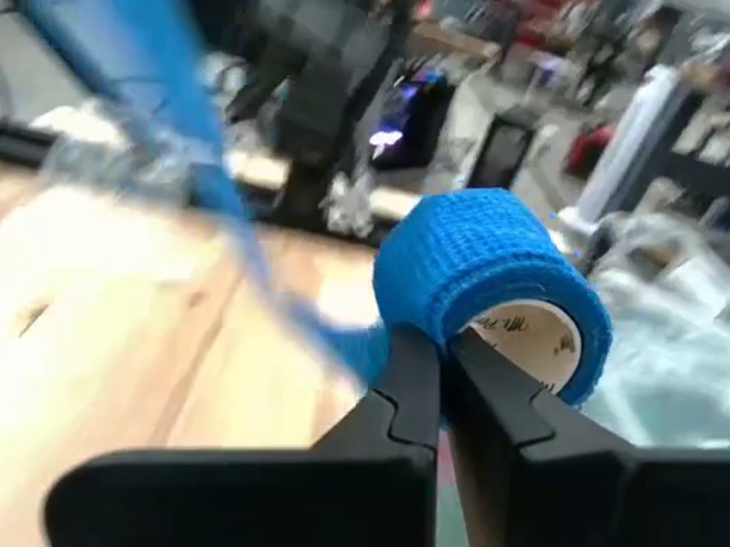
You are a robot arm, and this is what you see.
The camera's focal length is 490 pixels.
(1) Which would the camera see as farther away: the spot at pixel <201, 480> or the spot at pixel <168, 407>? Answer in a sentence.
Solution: Between the spot at pixel <168, 407> and the spot at pixel <201, 480>, the one that lies farther from the camera is the spot at pixel <168, 407>.
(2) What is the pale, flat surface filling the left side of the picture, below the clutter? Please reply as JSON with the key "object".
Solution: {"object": "wooden tabletop"}
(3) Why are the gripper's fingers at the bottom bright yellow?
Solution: They aren't yellow; they're black.
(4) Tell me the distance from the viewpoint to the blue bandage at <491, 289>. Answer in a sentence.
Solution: As far as I can tell, the blue bandage at <491, 289> is 102 mm from the camera.
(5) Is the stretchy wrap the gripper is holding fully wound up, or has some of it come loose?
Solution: It is partly unwound, with a long strip trailing off toward the upper left.
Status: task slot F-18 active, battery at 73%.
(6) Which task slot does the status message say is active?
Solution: F-18
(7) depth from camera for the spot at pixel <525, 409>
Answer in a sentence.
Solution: The depth of the spot at pixel <525, 409> is 67 mm.
